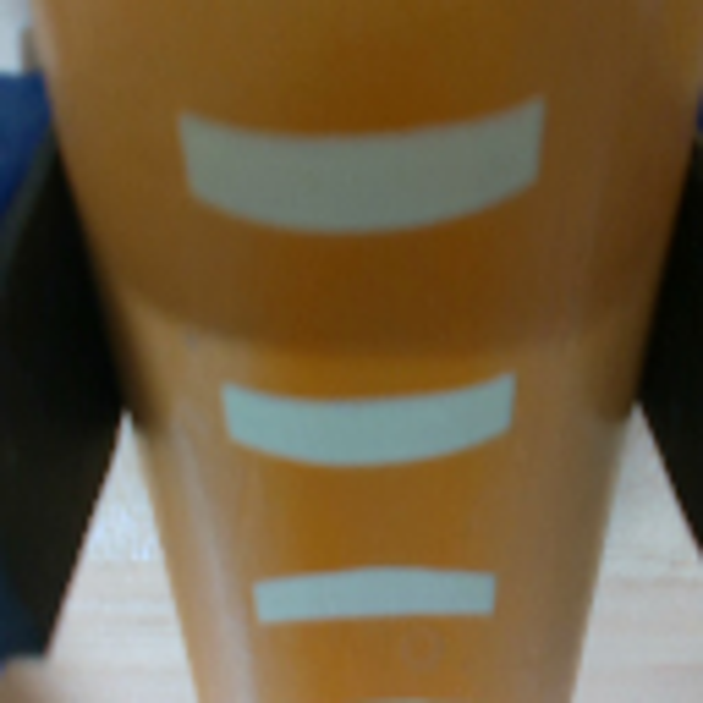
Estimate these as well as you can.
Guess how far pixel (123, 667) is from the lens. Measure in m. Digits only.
0.130
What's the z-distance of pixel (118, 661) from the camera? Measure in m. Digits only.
0.130
